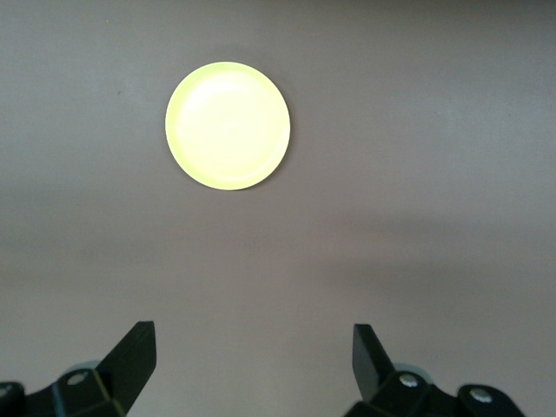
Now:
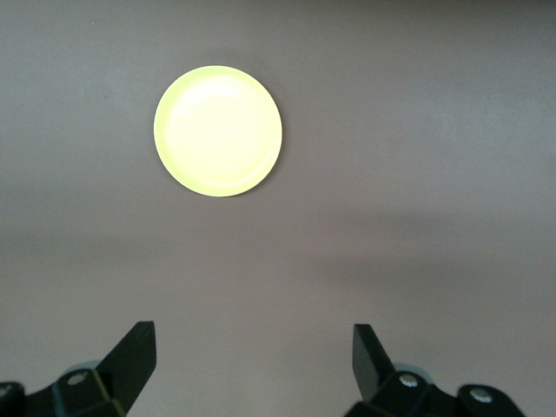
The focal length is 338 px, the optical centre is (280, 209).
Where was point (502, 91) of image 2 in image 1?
[508, 87]
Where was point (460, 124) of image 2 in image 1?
[466, 120]
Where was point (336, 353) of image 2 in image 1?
[342, 346]
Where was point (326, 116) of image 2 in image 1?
[333, 112]
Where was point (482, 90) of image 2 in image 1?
[488, 86]
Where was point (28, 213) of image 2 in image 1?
[43, 205]
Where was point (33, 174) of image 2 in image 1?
[48, 167]
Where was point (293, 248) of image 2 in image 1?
[300, 241]
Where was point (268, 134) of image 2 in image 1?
[277, 128]
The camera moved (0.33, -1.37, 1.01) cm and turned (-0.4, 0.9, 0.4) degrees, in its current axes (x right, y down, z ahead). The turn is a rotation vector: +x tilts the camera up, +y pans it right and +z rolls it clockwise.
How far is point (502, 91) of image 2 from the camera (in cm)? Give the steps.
Same point in image 1: (508, 87)
Lens distortion: small
With the camera's turn undone = (508, 87) rotated by (0.4, -0.9, -0.4) degrees = (500, 84)
Parallax in y = 84 - 91 = -7 px, too small to triangulate
Depth: about 49.4 cm
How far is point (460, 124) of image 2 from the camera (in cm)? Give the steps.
Same point in image 1: (466, 120)
Lens distortion: small
With the camera's turn undone = (466, 120) rotated by (0.4, -0.9, -0.4) degrees = (459, 117)
Parallax in y = 117 - 124 = -7 px, too small to triangulate
Depth: about 50.3 cm
